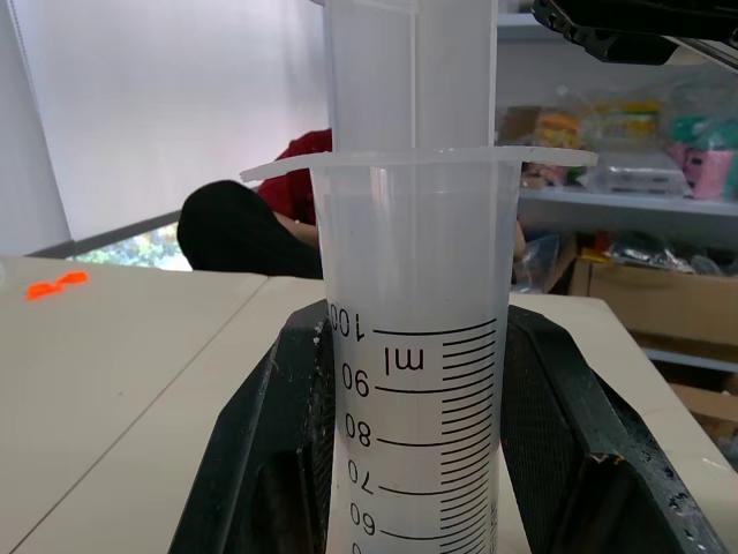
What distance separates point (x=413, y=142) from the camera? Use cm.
about 7.5 cm

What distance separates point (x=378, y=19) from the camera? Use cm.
about 6.9 cm

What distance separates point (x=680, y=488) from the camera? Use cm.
about 5.9 cm

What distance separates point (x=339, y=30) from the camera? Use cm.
about 7.4 cm

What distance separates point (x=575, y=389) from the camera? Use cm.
about 6.5 cm

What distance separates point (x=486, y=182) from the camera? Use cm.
about 7.2 cm

